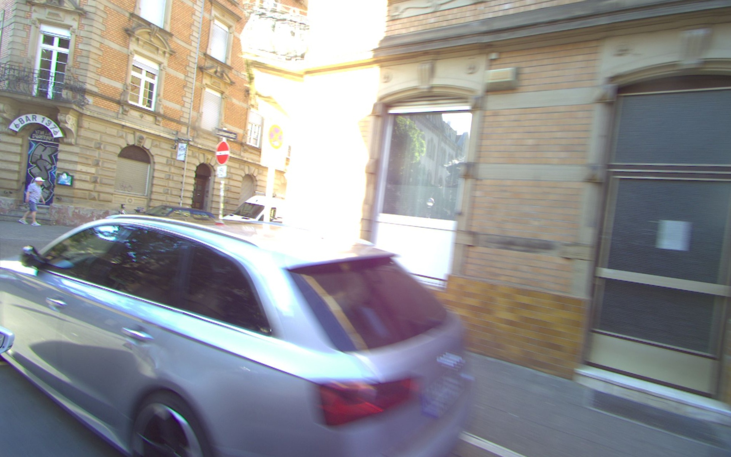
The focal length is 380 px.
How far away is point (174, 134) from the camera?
18353 millimetres

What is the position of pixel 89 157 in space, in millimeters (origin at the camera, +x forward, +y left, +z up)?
(15500, 11462, 3214)

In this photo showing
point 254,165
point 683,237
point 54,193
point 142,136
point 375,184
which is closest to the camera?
point 683,237

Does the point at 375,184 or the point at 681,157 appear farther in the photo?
the point at 375,184

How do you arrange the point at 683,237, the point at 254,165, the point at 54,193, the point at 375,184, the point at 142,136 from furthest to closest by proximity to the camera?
the point at 254,165, the point at 142,136, the point at 54,193, the point at 375,184, the point at 683,237

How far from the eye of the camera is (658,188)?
4122mm

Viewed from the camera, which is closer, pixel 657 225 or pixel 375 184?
pixel 657 225

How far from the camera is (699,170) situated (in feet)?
13.0

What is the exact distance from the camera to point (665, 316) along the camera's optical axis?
13.2 ft

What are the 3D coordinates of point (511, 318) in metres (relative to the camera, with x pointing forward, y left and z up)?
(4.62, -1.78, -0.95)

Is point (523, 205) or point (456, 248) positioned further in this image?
point (456, 248)

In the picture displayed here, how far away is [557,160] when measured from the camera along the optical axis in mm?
4535

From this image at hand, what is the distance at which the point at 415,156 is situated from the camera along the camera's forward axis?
6129mm

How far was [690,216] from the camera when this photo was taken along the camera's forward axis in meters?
3.97

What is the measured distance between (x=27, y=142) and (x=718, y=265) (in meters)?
20.7

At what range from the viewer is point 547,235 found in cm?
453

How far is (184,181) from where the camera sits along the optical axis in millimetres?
19068

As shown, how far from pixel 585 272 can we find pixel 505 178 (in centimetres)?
143

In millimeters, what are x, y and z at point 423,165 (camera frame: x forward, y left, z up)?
(6076, -908, 1133)

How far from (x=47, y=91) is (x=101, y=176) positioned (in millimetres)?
3645

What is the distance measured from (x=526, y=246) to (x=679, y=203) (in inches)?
62.1

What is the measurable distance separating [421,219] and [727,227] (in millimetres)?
3557

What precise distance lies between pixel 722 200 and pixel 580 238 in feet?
4.45
